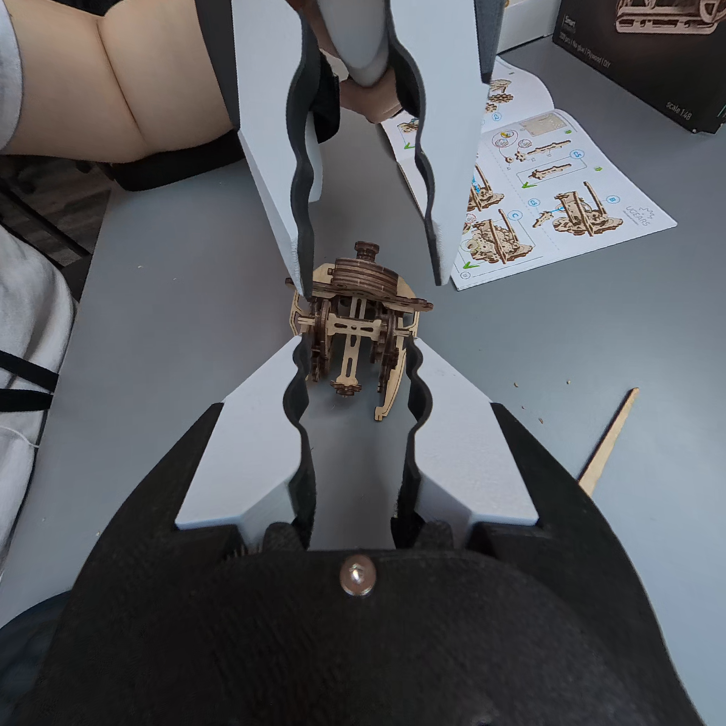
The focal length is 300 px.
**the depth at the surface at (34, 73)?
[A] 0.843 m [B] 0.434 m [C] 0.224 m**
[C]

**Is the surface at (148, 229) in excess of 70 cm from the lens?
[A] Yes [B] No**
[B]

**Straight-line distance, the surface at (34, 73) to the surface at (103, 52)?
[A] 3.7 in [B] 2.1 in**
[B]

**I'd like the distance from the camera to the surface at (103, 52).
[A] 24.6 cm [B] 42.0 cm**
[A]

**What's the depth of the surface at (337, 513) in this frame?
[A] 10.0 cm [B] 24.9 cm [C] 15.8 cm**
[C]

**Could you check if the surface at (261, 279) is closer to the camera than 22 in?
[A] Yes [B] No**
[A]

